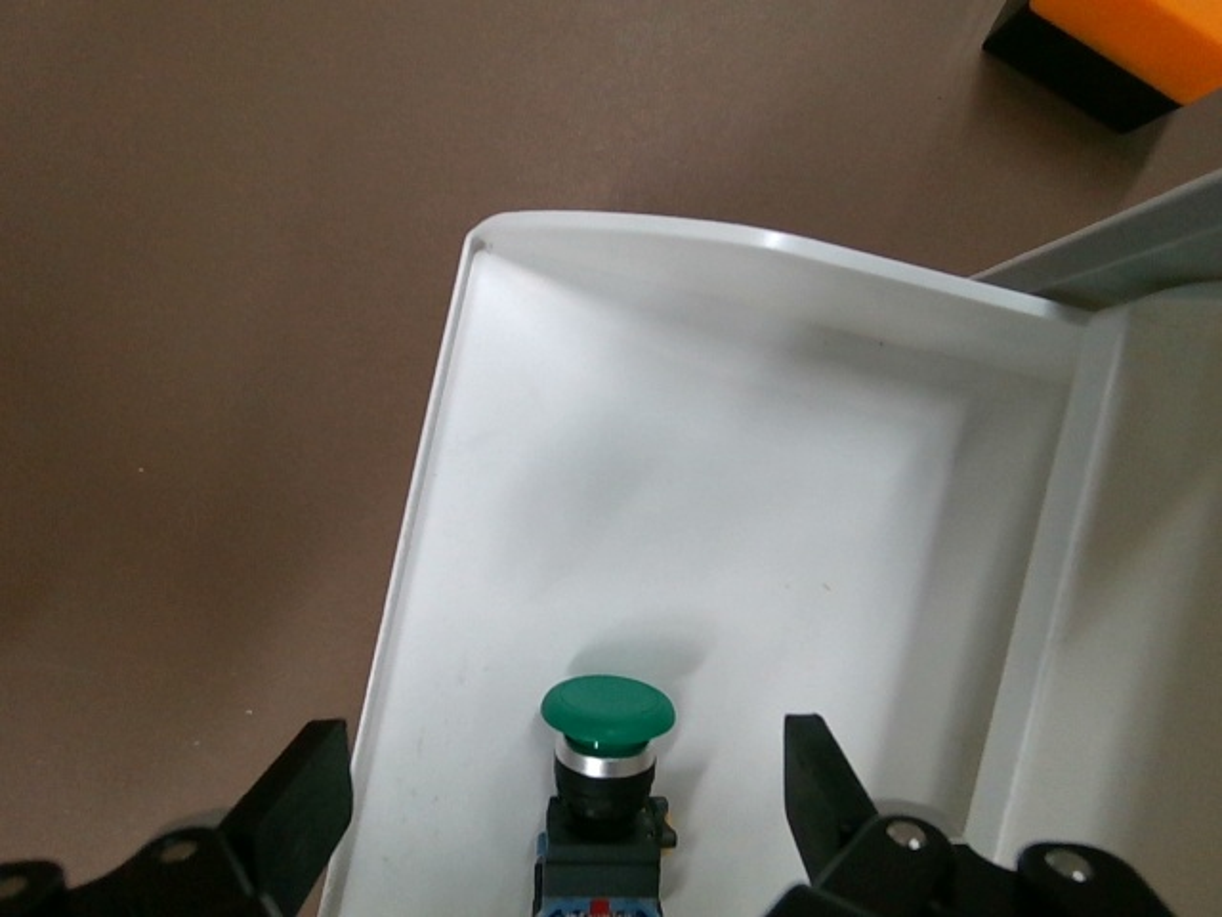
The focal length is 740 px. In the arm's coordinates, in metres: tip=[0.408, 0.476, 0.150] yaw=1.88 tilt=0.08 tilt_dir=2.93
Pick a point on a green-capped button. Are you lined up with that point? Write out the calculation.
Green-capped button: pixel (608, 715)
Where the gripper would land: (570, 644)
Offset right in the image ≈ 0.011 m
Offset up in the image ≈ -0.012 m
Image right, in the arm's axes = (cos(yaw), sin(yaw)) = (cos(1.88), sin(1.88)) = (-0.304, 0.953)
Image up, in the arm's axes = (-sin(yaw), cos(yaw)) = (-0.953, -0.304)
Move = offset right · image right + offset up · image up = 0.011 · (-0.304, 0.953) + (-0.012) · (-0.953, -0.304) = (0.008, 0.014) m
Target = tip + move = (0.408, 0.476) + (0.008, 0.014) = (0.416, 0.490) m
Length of the move = √(0.008² + 0.014²) = 0.016 m
Lined up (within 0.02 m)? 0.016 < 0.02, so yes
